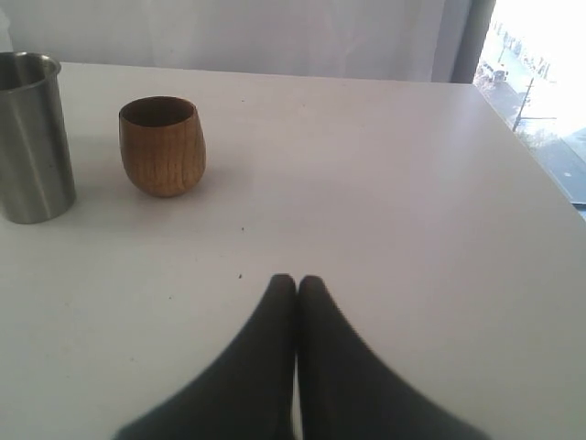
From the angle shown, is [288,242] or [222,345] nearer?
[222,345]

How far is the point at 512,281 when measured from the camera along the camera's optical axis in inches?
15.05

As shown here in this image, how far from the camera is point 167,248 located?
1.290 ft

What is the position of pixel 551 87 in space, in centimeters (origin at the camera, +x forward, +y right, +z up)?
(193.6, 110.4, 47.8)

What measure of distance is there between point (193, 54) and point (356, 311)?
57.3 centimetres

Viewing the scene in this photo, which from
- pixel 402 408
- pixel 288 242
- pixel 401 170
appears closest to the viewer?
pixel 402 408

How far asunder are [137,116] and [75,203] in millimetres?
103

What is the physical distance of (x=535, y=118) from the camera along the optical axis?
2.017 meters

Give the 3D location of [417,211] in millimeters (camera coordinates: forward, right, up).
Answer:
(458, 127, -11)

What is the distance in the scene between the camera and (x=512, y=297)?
36.7 cm

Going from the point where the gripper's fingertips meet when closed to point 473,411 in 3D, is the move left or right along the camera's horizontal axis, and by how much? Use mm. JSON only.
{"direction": "right", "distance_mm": 113}

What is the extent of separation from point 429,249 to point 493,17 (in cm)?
55.9

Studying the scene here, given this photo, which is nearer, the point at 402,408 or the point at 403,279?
the point at 402,408

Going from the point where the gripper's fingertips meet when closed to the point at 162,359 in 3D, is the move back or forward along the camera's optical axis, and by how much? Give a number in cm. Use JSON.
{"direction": "forward", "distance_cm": 18.4}

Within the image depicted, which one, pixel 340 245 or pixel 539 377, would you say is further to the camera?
pixel 340 245

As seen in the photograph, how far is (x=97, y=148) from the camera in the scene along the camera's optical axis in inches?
20.75

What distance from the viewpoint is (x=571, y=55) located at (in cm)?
185.3

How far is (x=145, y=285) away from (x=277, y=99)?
393 millimetres

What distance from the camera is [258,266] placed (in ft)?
1.250

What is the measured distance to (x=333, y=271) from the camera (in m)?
0.380

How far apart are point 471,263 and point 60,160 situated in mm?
371

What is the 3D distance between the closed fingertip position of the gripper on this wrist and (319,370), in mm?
46

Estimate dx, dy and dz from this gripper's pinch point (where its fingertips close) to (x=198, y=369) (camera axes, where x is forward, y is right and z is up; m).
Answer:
(0.179, -0.063, -0.078)

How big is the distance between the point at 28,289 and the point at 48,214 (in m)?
0.087

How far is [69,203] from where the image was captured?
0.429 meters

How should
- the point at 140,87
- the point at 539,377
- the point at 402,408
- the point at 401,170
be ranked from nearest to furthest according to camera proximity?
the point at 402,408 < the point at 539,377 < the point at 401,170 < the point at 140,87

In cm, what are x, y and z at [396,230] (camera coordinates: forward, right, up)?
(43.0, 9.9, -2.9)
